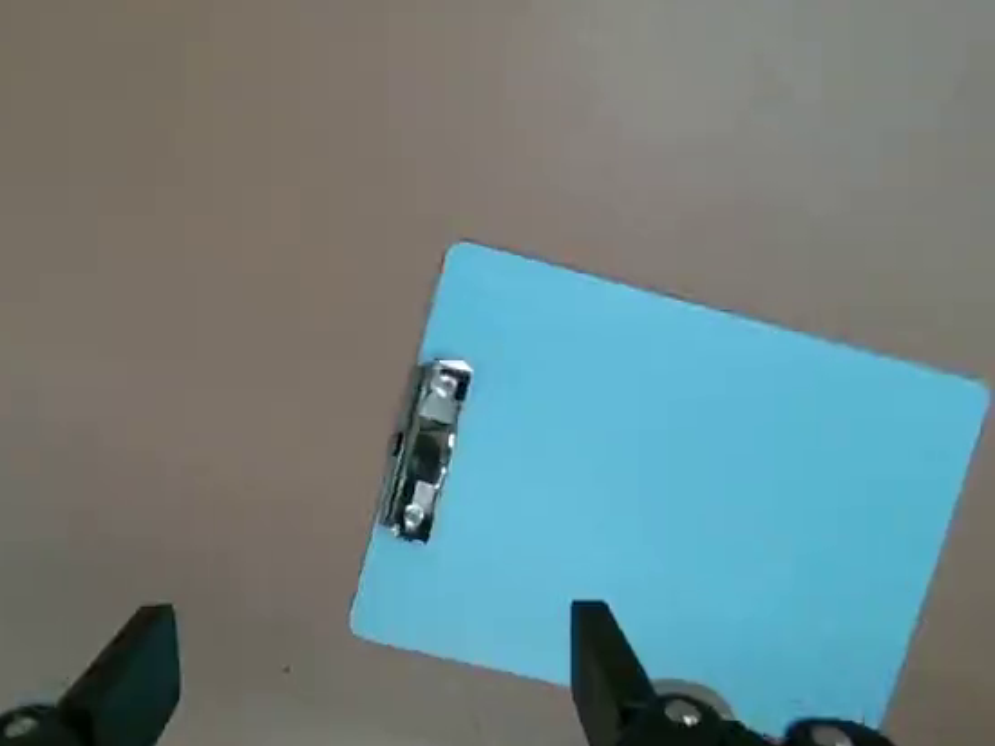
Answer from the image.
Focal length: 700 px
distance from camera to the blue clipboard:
38.0 cm
